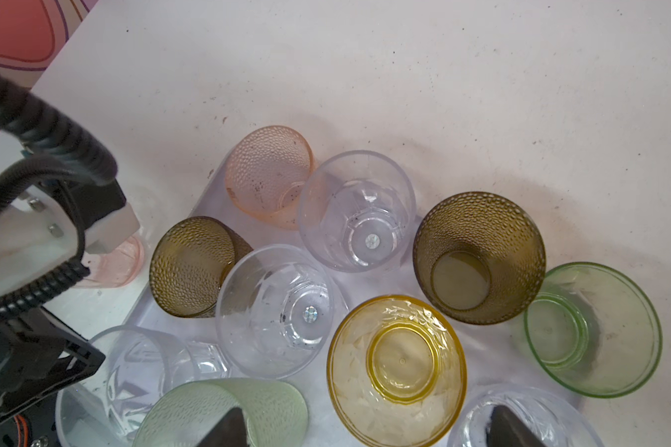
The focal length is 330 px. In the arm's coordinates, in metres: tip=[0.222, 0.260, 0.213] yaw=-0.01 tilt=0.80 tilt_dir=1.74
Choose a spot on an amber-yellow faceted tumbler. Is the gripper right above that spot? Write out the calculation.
Amber-yellow faceted tumbler: pixel (398, 371)
Spot straight below the gripper: (400, 377)
Gap right in the image ≈ -0.002 m
Gap up in the image ≈ 0.004 m
Image right, in the arm's axes = (cos(yaw), sin(yaw)) = (cos(-0.01), sin(-0.01)) = (1.000, -0.010)
Image up, in the arm's axes = (-sin(yaw), cos(yaw)) = (0.010, 1.000)
Move = gap right * image right + gap up * image up = -0.002 * (1.000, -0.010) + 0.004 * (0.010, 1.000) = (-0.002, 0.004) m
Goal = tip + move = (0.222, 0.260) + (-0.002, 0.004) = (0.220, 0.264) m
Length of the move = sqrt((-0.002)^2 + 0.004^2) = 0.004 m
Lined up (within 0.02 m)? 0.004 < 0.02, so yes
